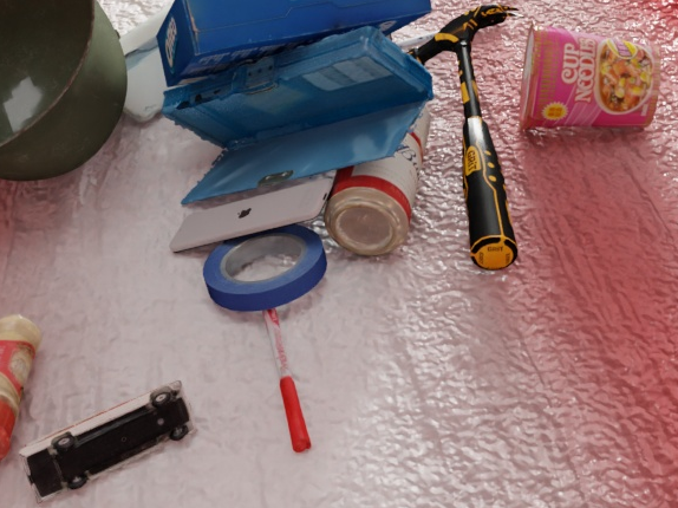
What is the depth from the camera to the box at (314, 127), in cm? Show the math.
Edge pixels: (180, 126), (422, 66)
True span across the view ~ 20.3 cm
Apparent span = sqrt((422 - 180)**2 + (126 - 66)**2) = 249 px
Focal length ~ 1080 px
Depth = focal length * true span / apparent span = 1080 * 20.3 / 249 = 88.0 cm
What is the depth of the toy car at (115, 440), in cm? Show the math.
Edge pixels: (28, 477), (188, 407)
True span across the view ~ 11.5 cm
Apparent span = sqrt((188 - 28)**2 + (477 - 407)**2) = 175 px
Depth = focal length * true span / apparent span = 1080 * 11.5 / 175 = 71.0 cm
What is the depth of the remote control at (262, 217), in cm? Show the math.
Edge pixels: (173, 236), (327, 194)
True span across the view ~ 12.6 cm
Apparent span = sqrt((327 - 173)**2 + (236 - 194)**2) = 160 px
Depth = focal length * true span / apparent span = 1080 * 12.6 / 160 = 85.0 cm
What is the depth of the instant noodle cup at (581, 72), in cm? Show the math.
Edge pixels: (522, 77), (660, 77)
True span across the view ~ 12.0 cm
Apparent span = 660 - 522 = 138 px
Depth = focal length * true span / apparent span = 1080 * 12.0 / 138 = 93.9 cm
